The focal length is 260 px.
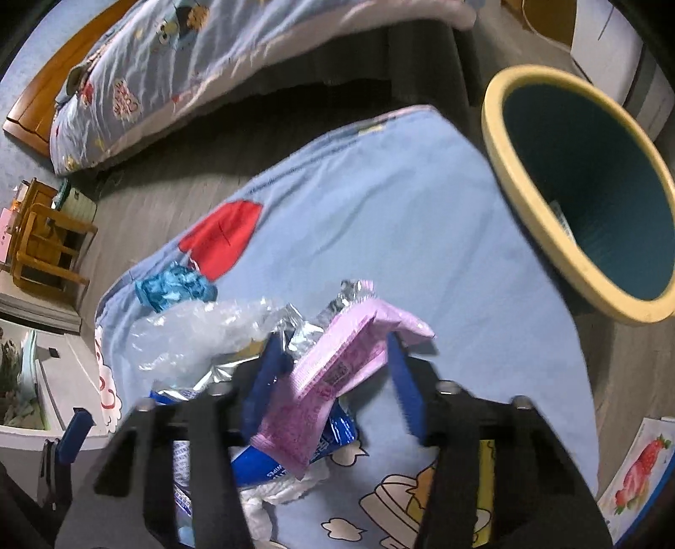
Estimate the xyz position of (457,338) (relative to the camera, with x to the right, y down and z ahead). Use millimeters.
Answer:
(74, 37, 139)

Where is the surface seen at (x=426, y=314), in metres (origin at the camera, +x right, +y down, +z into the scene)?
(0.056, 0.023, 0.149)

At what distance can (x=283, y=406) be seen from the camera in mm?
107

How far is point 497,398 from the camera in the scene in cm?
12.1

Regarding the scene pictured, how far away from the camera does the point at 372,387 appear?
0.487 ft

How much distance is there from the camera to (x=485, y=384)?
4.96 inches

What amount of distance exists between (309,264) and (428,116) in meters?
0.165

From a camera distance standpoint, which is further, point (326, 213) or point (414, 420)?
point (326, 213)

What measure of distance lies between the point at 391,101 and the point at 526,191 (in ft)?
1.694

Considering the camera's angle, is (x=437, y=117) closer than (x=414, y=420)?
No

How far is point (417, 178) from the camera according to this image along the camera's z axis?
0.554 feet

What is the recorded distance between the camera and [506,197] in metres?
0.143

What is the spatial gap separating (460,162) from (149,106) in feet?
2.240

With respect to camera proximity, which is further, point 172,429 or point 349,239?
point 349,239

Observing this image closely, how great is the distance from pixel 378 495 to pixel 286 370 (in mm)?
115

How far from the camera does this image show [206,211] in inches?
22.38

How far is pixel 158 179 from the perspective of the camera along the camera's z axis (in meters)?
0.702

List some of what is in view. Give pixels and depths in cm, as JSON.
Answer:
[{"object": "light-blue cartoon-print cloth", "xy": [380, 220], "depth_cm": 17.2}, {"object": "yellow-rimmed bin", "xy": [527, 203], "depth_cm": 11.6}, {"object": "pink wrapper", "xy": [333, 372], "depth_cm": 11.9}]
